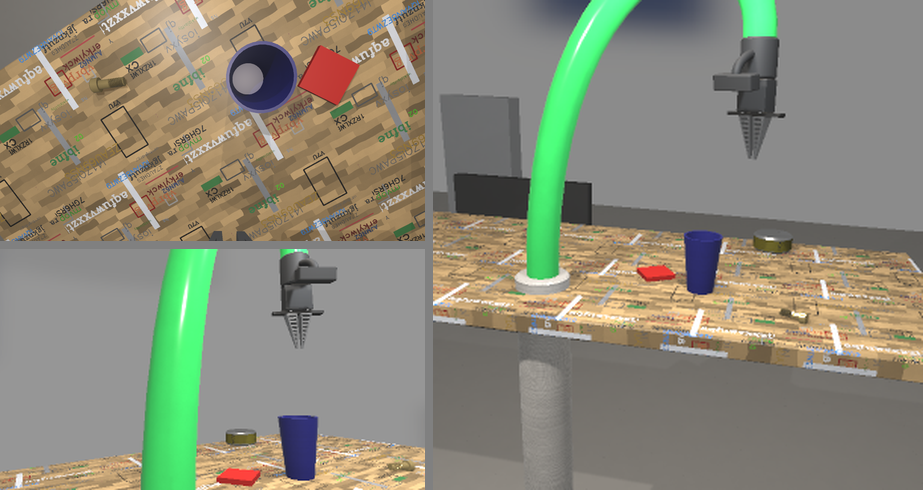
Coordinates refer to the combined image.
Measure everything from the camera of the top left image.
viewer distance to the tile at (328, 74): 31.5 cm.
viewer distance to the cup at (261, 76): 32.0 cm.
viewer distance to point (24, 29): 119.8 cm.
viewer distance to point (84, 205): 35.2 cm.
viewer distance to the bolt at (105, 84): 31.1 cm.
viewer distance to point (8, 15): 118.9 cm.
